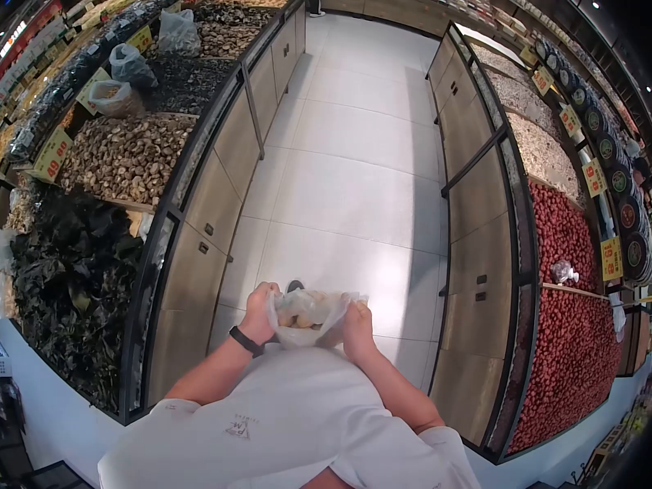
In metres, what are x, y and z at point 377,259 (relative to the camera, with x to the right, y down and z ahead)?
(0.349, 0.099, 1.654)

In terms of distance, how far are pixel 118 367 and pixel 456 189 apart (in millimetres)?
2086

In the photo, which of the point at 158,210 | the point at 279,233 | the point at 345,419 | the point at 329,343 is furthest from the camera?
the point at 279,233

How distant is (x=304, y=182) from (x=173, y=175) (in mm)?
1115

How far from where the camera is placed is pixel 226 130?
1013 millimetres

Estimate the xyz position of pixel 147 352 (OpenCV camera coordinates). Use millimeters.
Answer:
(-629, 387, 665)

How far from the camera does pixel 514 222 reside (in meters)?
0.955

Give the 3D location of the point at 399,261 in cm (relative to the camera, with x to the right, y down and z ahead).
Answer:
(50.4, 11.5, 165.6)

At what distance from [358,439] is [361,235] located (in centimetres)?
151.8

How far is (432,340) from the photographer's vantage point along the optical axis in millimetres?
1500

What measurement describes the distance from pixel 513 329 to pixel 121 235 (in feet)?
5.141

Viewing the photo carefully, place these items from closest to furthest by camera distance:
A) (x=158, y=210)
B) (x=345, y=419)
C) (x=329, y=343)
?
1. (x=345, y=419)
2. (x=329, y=343)
3. (x=158, y=210)

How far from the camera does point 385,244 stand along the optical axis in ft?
5.560

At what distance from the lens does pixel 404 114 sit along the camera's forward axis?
204.4 cm

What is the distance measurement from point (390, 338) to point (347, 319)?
3.807 ft

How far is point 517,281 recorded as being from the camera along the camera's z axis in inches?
34.12

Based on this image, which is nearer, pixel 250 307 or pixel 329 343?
pixel 250 307

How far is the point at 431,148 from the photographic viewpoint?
1937 millimetres

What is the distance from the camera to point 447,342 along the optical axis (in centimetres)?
131.3

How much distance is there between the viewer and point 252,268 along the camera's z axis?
5.082ft

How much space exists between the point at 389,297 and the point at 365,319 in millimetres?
1207

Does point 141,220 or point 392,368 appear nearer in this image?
point 392,368

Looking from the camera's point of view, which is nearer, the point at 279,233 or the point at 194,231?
the point at 194,231
